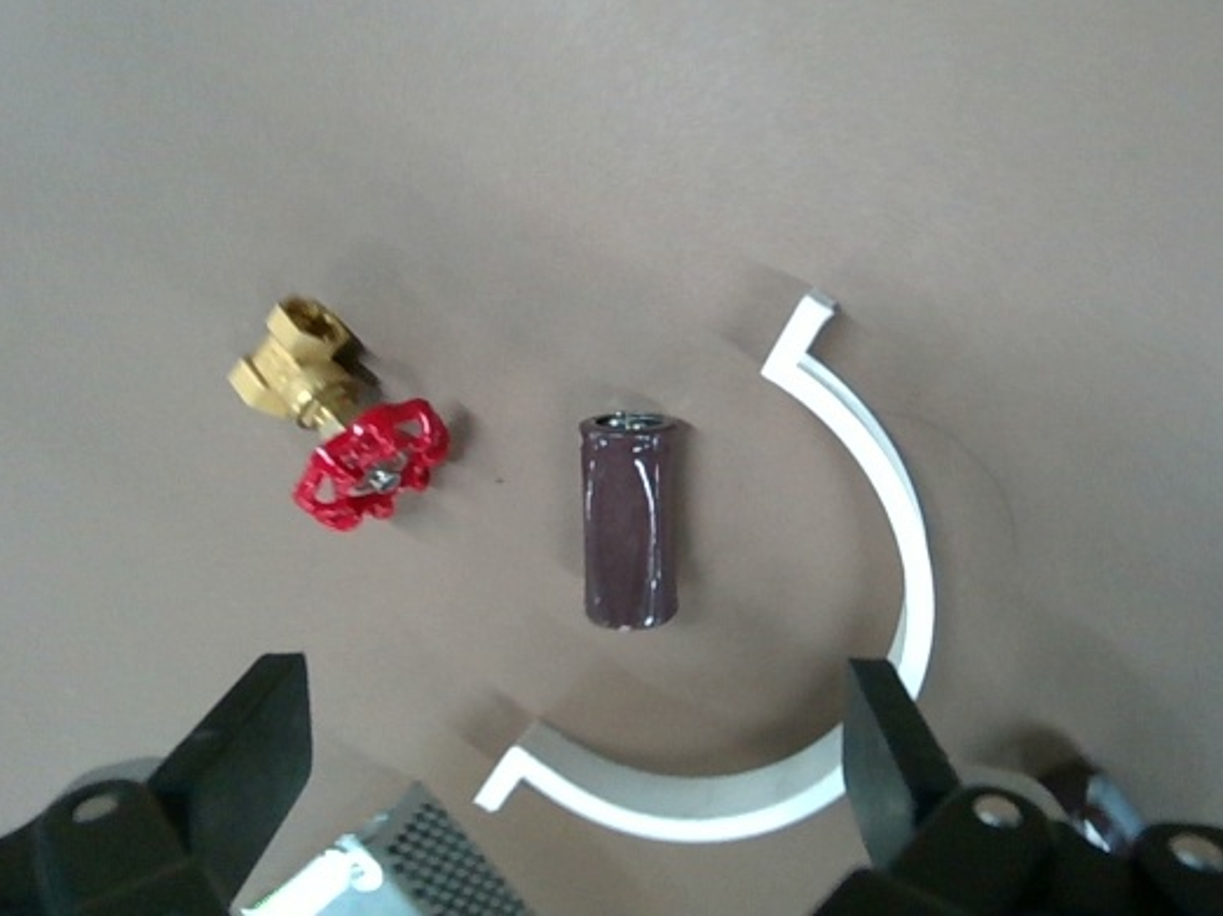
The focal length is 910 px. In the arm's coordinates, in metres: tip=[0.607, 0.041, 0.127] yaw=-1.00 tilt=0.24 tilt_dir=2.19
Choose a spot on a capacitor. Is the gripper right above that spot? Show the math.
Capacitor: at (631, 521)
Where the gripper would land: (700, 517)
Gap right in the image: about -0.018 m
Gap up in the image: about 0.004 m
Image right, in the arm's axes = (cos(yaw), sin(yaw)) = (cos(-1.00), sin(-1.00)) = (0.540, -0.841)
Image up, in the arm's axes = (-sin(yaw), cos(yaw)) = (0.841, 0.540)
Move = gap right * image right + gap up * image up = -0.018 * (0.540, -0.841) + 0.004 * (0.841, 0.540) = (-0.006, 0.017) m
Goal = tip + move = (0.607, 0.041) + (-0.006, 0.017) = (0.601, 0.058) m
Distance to move = sqrt((-0.006)^2 + 0.017^2) = 0.018 m
Lined up (within 0.02 m)? 0.018 < 0.02, so yes
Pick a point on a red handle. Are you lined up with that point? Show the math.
Red handle: at (376, 465)
Where the gripper would land: (700, 517)
Gap right in the image: about -0.095 m
Gap up in the image: about 0.021 m
Image right, in the arm's axes = (cos(yaw), sin(yaw)) = (cos(-1.00), sin(-1.00)) = (0.540, -0.841)
Image up, in the arm's axes = (-sin(yaw), cos(yaw)) = (0.841, 0.540)
Move = gap right * image right + gap up * image up = -0.095 * (0.540, -0.841) + 0.021 * (0.841, 0.540) = (-0.034, 0.091) m
Goal = tip + move = (0.607, 0.041) + (-0.034, 0.091) = (0.573, 0.132) m
Distance to move = sqrt((-0.034)^2 + 0.091^2) = 0.097 m
Lined up (within 0.02 m)? 0.097 >= 0.02, so no
